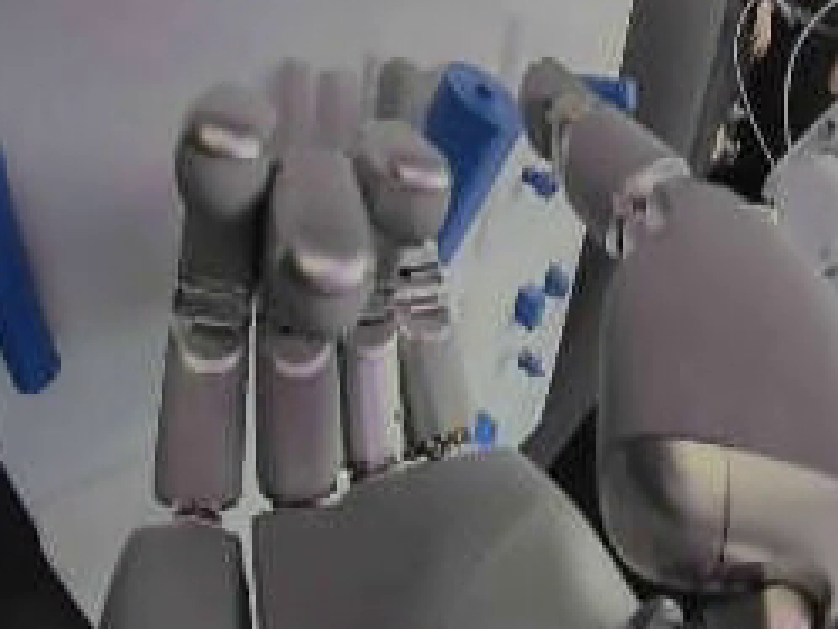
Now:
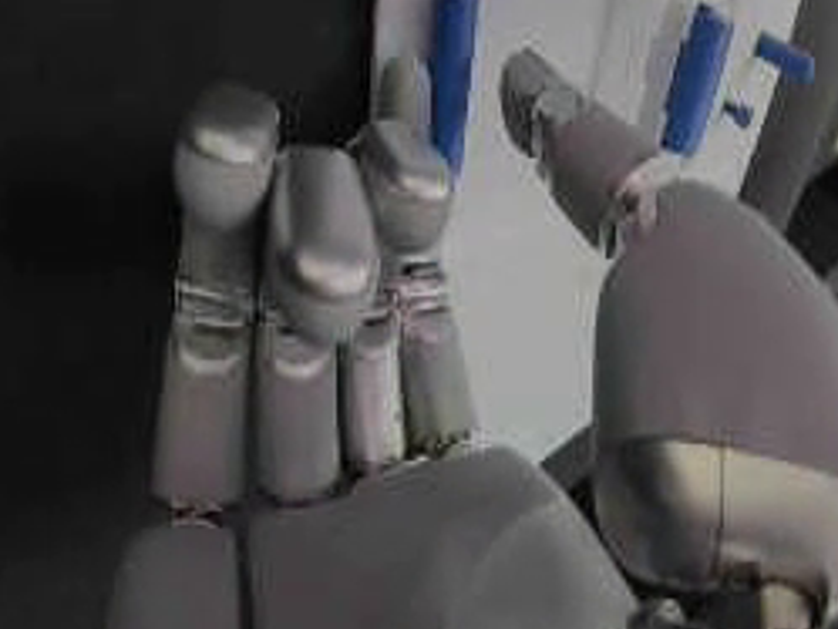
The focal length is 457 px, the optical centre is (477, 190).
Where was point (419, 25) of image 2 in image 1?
out of view
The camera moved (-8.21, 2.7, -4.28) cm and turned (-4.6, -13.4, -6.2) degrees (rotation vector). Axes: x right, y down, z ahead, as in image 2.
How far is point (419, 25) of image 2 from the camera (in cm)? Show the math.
In image 1: out of view, so can't triangulate
Estimated depth ≈ 13.7 cm
